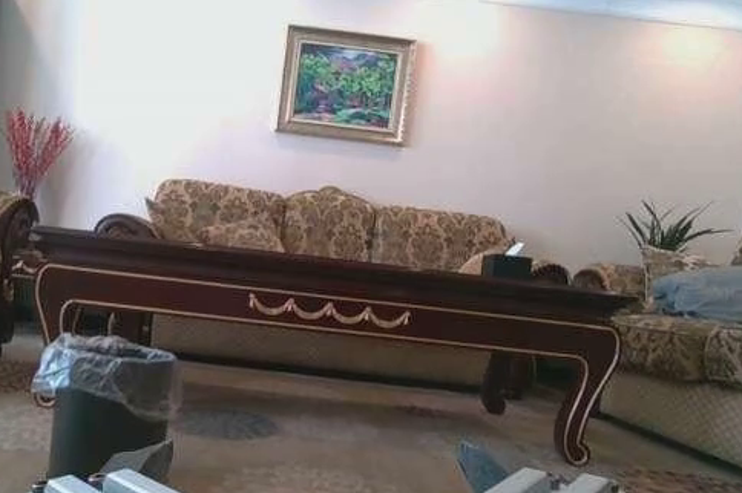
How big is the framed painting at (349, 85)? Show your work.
Actual size ≈ 78.2 cm
Edges: (284, 78), (410, 93)
Size in the image = √((410 - 284)² + (93 - 78)²) = 127 px
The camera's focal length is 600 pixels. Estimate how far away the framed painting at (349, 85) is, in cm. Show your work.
Depth = focal length × actual size / size in the image = 600 × 78.2 / 127 = 369.4 cm
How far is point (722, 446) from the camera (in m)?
1.813
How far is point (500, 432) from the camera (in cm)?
206.0
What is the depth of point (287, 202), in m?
3.506
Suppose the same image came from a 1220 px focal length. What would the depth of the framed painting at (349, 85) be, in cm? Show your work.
Depth = focal length × actual size / size in the image = 1220 × 78.2 / 127 = 751.2 cm
